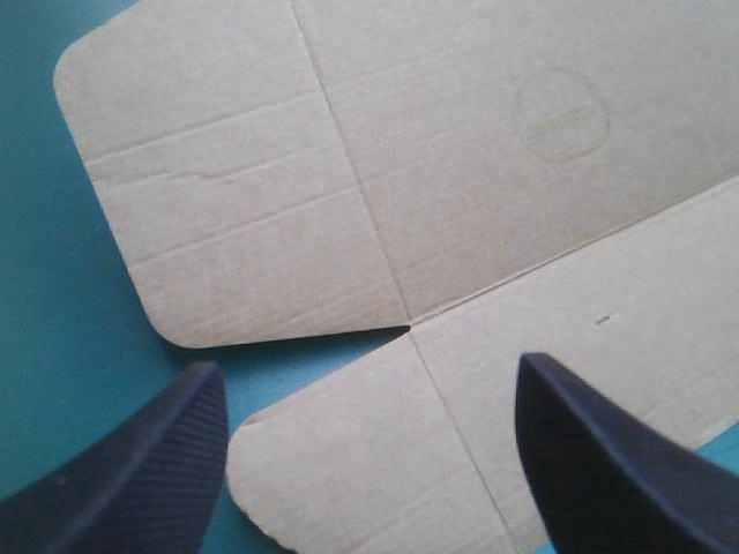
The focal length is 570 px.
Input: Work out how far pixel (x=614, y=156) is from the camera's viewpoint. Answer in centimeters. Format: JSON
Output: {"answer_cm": 27.3}
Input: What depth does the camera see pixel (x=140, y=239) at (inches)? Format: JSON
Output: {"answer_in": 8.6}
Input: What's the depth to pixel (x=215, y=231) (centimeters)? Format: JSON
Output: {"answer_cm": 22.4}
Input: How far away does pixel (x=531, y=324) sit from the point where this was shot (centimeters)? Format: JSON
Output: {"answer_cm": 24.6}
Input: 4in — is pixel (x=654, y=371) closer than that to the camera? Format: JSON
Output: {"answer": false}
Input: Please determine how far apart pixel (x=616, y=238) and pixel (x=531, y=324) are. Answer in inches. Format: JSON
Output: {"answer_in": 2.5}
